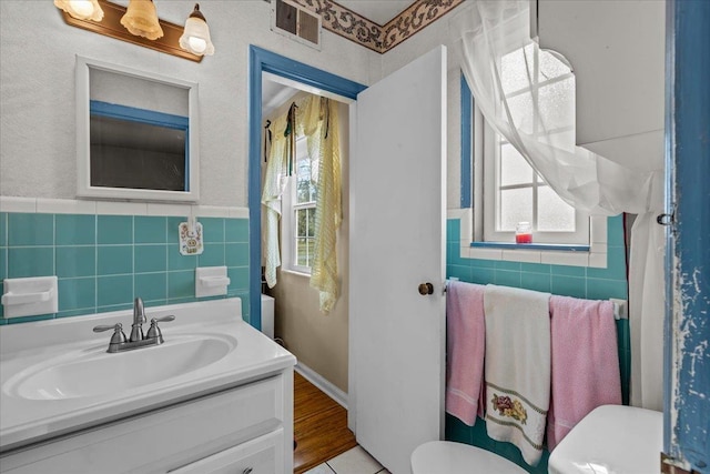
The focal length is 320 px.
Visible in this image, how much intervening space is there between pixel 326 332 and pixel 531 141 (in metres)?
1.94

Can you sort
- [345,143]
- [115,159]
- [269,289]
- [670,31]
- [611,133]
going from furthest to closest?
[269,289], [345,143], [115,159], [611,133], [670,31]

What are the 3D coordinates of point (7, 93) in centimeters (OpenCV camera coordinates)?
(-109, -45, 102)

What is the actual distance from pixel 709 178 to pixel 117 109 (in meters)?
1.55

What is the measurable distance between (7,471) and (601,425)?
1.37m

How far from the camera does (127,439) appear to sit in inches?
30.1

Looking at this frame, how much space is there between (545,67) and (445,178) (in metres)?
0.49

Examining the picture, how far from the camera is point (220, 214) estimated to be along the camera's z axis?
140cm

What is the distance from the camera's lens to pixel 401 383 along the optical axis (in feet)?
5.16

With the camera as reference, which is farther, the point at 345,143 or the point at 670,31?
the point at 345,143

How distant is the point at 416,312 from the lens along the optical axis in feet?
4.87

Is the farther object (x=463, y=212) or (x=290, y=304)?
(x=290, y=304)

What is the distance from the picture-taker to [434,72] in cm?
137

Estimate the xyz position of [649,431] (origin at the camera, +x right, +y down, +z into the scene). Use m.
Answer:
(0.75, 0.49, 0.82)

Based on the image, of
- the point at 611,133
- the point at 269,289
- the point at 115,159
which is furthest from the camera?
the point at 269,289

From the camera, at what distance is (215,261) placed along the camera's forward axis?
138cm

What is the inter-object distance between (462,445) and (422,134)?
4.24ft

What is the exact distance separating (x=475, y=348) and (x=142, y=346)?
1.25m

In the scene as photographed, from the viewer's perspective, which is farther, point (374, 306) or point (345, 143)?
point (345, 143)

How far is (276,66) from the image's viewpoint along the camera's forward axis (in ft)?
5.11

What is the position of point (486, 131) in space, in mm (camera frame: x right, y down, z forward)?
(618, -495, 1523)

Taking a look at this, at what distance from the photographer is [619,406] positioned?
3.11 ft

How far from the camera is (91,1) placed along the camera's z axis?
1.07m
